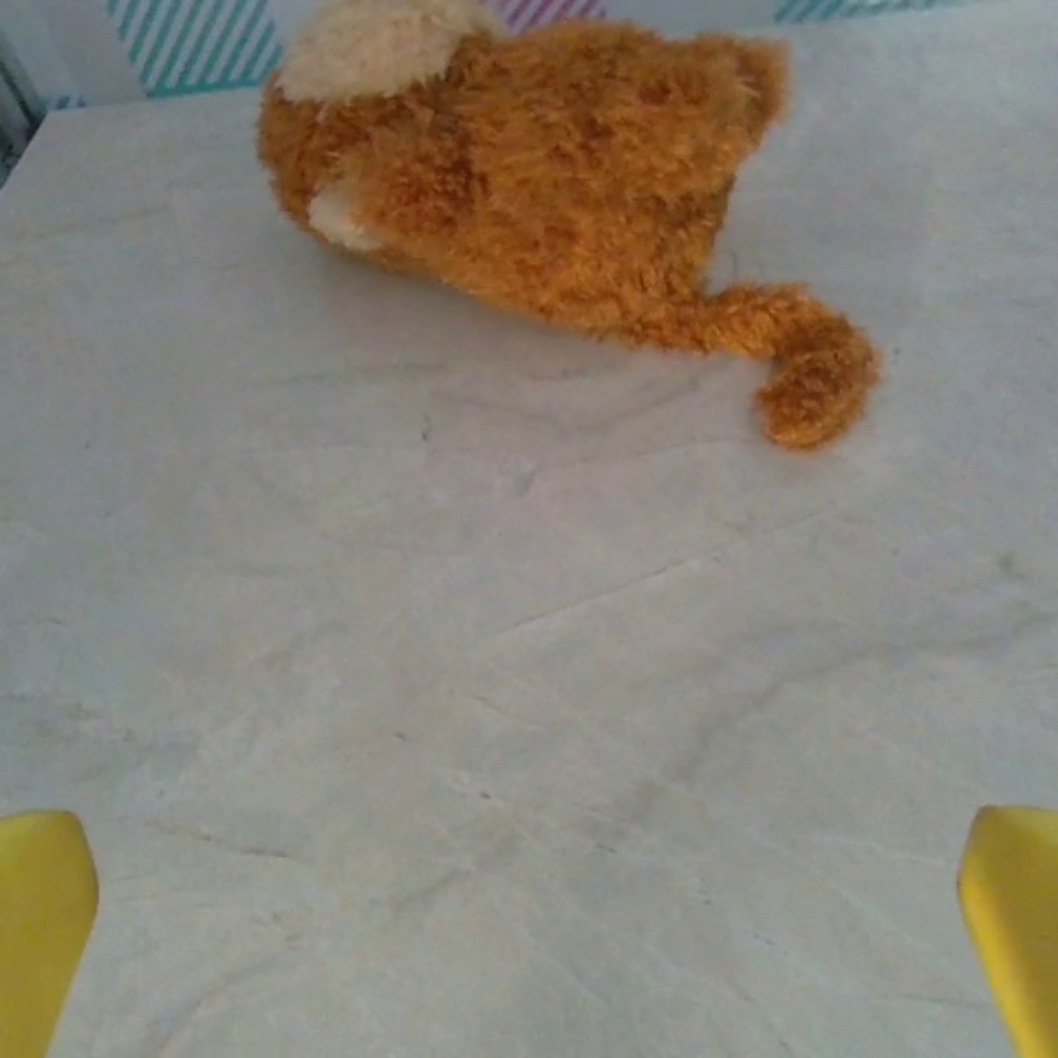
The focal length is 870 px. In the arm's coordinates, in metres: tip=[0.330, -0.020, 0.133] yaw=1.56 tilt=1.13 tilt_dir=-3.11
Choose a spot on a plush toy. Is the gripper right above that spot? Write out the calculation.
Plush toy: pixel (532, 157)
Where the gripper would land: (573, 1037)
Gap right in the picture ≈ 0.001 m
Gap up in the picture ≈ 0.211 m
Picture right, in the arm's axes = (cos(yaw), sin(yaw)) = (cos(1.56), sin(1.56)) = (0.011, 1.000)
Picture up, in the arm's axes = (-sin(yaw), cos(yaw)) = (-1.000, 0.011)
Move = gap right × picture right + gap up × picture up = 0.001 × (0.011, 1.000) + 0.211 × (-1.000, 0.011) = (-0.211, 0.003) m
Target = tip + move = (0.330, -0.020) + (-0.211, 0.003) = (0.119, -0.017) m
Length of the move = √((-0.211)² + 0.003²) = 0.211 m
Lined up (within 0.02 m)? 0.211 ≥ 0.02, so no
